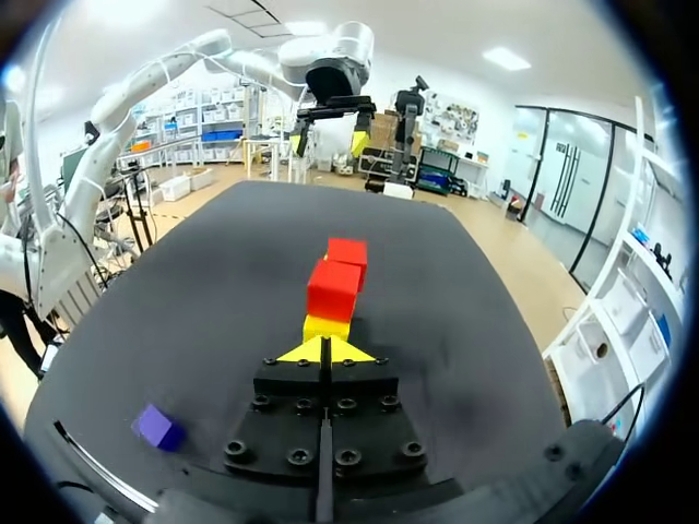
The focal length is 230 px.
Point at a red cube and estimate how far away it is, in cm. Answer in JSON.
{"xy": [333, 284], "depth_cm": 14.3}
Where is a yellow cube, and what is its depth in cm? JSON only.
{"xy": [317, 326], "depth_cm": 15.4}
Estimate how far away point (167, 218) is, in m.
1.966
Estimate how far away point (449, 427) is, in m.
0.154
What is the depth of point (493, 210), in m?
3.453
